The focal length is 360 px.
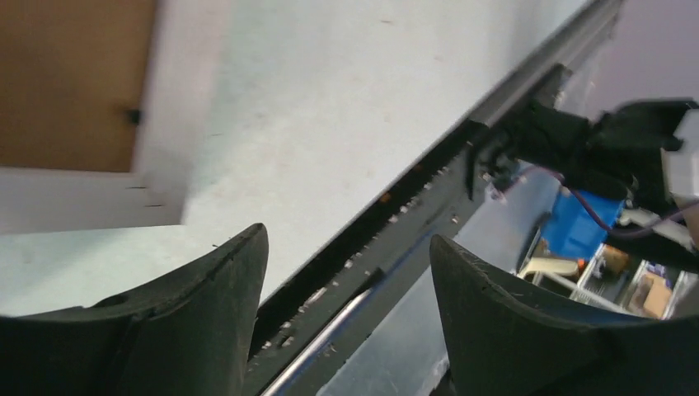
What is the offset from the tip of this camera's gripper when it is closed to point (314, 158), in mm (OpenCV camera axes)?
(-19, -41, 50)

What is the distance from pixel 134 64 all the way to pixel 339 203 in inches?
5.78

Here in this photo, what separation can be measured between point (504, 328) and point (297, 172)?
14.0 centimetres

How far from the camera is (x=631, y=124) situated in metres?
0.317

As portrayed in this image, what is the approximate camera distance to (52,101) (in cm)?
9.6

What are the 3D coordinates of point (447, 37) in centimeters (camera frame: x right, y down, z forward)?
(6.5, -11.1, 24.0)

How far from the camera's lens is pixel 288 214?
0.204 m

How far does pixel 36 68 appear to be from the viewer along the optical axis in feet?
0.300

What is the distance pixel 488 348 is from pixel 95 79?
12.9cm

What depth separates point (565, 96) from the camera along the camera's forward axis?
1.634 ft

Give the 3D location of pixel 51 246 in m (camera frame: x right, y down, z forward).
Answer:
(-0.106, 0.016, 0.124)

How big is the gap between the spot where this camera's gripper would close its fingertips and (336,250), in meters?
0.109

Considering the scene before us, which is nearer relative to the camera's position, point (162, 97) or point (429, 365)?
point (162, 97)

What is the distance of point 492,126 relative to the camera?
0.348 meters

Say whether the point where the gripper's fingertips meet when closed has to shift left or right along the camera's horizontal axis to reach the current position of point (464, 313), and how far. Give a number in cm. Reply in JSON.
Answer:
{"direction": "right", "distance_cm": 3.5}

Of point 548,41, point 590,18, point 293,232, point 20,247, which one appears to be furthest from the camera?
point 590,18

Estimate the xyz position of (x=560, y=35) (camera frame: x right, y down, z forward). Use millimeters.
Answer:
(234, -184, 391)

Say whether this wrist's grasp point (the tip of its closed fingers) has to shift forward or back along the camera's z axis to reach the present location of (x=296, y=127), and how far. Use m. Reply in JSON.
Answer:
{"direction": "forward", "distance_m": 0.032}

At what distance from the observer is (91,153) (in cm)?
10.9

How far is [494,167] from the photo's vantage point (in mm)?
387

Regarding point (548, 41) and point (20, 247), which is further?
point (548, 41)

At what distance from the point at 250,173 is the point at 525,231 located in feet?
2.114

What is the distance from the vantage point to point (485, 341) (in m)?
0.089

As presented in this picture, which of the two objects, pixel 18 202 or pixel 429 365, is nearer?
pixel 18 202

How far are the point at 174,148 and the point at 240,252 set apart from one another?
4.6 cm

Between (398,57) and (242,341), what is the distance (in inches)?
6.96

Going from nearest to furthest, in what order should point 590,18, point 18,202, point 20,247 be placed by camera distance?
point 18,202
point 20,247
point 590,18
